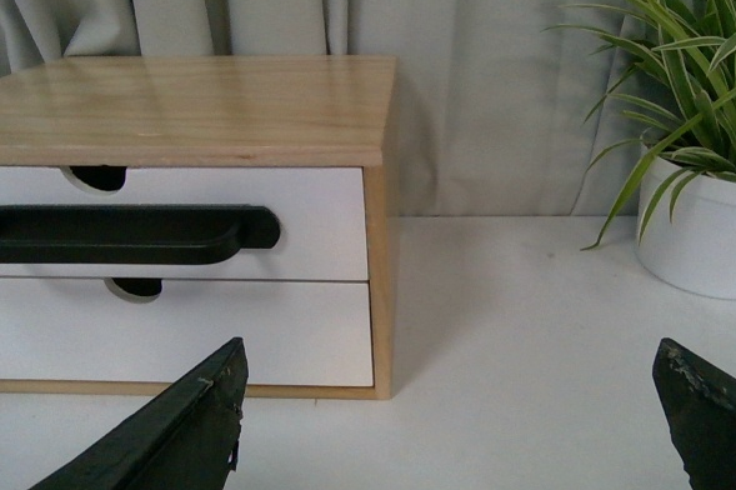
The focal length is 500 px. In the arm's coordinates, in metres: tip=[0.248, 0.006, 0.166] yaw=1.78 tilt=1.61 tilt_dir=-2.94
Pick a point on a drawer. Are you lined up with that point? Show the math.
Drawer: pixel (319, 201)
Where the gripper would land if lowered straight down: below the picture
Gap right in the picture ≈ -0.056 m
Gap up in the picture ≈ 0.193 m
Picture right, in the arm's axes = (cos(yaw), sin(yaw)) = (cos(1.78), sin(1.78)) = (-0.208, 0.978)
Picture up, in the arm's axes = (-sin(yaw), cos(yaw)) = (-0.978, -0.208)
Move = gap right * picture right + gap up * picture up = -0.056 * (-0.208, 0.978) + 0.193 * (-0.978, -0.208) = (-0.177, -0.095) m
New position = tip + move = (0.248, 0.006) + (-0.177, -0.095) = (0.071, -0.089) m
Distance to move = sqrt((-0.177)^2 + (-0.095)^2) = 0.201 m
Lined up (within 0.02 m)? 0.201 >= 0.02, so no
